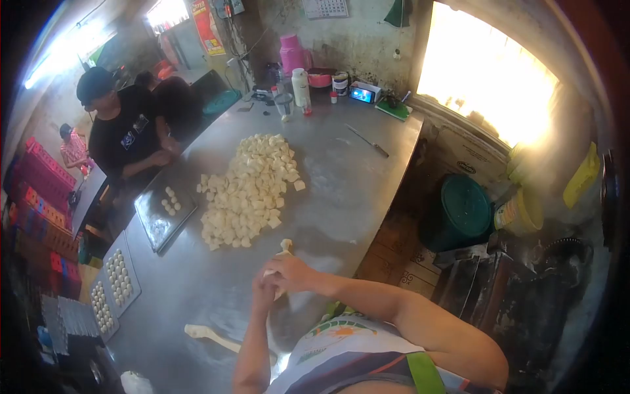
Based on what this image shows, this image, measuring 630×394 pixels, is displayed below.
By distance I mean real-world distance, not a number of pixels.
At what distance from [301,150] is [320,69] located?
0.601m

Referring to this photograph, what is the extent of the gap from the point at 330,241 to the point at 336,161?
367mm

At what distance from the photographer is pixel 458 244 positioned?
113.8 centimetres

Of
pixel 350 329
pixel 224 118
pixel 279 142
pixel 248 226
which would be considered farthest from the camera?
pixel 224 118

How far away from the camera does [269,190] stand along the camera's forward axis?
2.696 feet

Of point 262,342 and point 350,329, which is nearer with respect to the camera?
point 350,329

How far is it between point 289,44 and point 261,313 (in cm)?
132.1

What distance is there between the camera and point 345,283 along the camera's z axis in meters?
0.432

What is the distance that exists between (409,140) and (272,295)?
0.946 meters

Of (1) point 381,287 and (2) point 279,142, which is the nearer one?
(1) point 381,287

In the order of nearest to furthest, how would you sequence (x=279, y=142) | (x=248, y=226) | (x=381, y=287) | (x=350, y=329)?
(x=350, y=329) < (x=381, y=287) < (x=248, y=226) < (x=279, y=142)

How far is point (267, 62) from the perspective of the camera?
1222mm

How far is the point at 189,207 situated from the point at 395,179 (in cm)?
95.5

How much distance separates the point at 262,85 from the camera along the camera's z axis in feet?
4.237

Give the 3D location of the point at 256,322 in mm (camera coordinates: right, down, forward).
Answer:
(-139, 323, 448)

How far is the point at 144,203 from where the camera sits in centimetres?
87.7

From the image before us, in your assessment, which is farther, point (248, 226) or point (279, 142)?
point (279, 142)

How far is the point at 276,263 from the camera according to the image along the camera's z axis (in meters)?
0.492

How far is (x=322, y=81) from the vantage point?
1.089 meters

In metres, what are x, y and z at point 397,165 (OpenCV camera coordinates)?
(0.410, -0.160, 0.860)

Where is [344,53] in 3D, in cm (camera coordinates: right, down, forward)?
(22.0, -90.6, 99.5)

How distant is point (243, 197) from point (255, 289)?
39.1 centimetres

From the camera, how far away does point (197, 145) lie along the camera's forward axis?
1.050m
